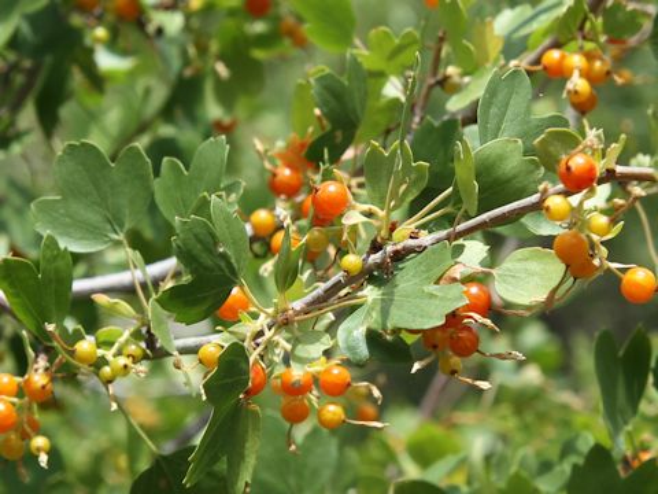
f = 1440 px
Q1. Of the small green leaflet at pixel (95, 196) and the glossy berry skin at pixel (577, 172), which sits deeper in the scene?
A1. the small green leaflet

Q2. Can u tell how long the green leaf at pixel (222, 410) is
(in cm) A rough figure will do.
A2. 3 centimetres

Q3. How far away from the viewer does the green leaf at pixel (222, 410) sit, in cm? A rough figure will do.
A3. 30 centimetres

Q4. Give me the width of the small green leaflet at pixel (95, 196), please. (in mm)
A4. 26 millimetres

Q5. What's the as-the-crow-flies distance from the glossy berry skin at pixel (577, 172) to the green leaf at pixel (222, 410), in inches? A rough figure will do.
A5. 3 inches

